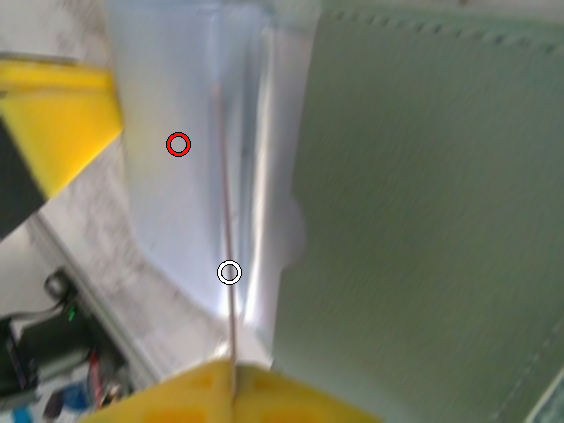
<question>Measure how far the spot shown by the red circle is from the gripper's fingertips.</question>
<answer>roughly 6.8 cm</answer>
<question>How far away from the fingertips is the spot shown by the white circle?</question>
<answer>approx 3.4 cm</answer>
